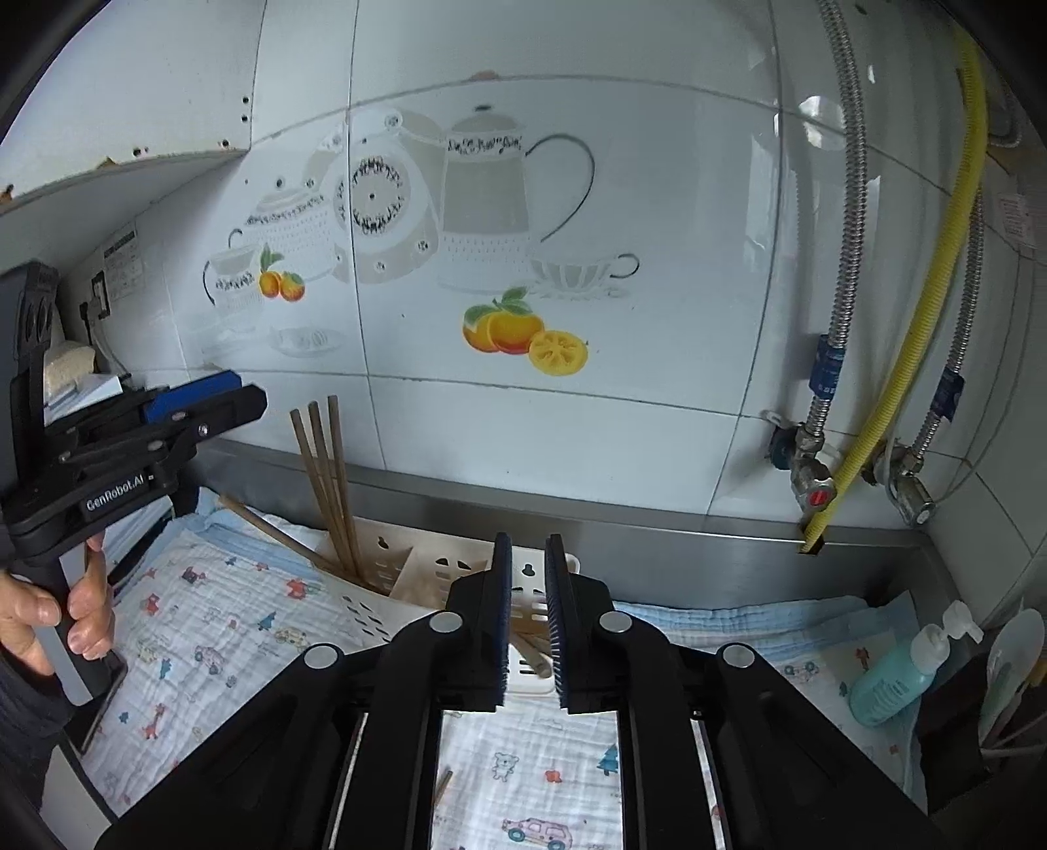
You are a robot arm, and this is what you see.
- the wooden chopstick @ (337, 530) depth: 0.291 metres
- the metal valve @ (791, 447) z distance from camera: 0.283 metres
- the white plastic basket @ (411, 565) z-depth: 0.300 metres
